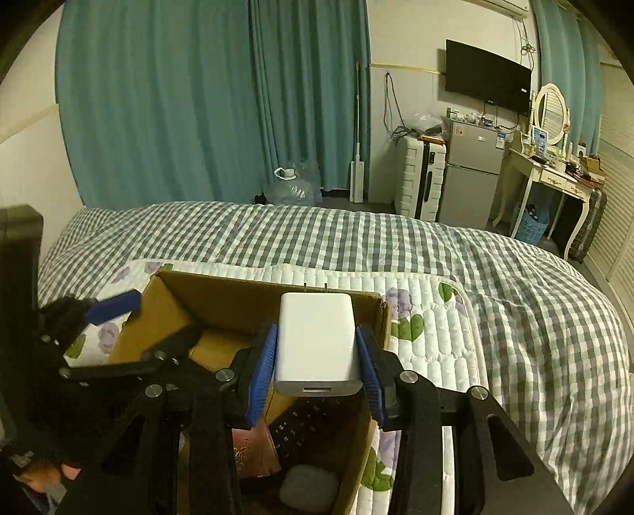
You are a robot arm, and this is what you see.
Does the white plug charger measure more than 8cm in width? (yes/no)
no
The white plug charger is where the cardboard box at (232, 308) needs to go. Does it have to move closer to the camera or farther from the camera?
closer
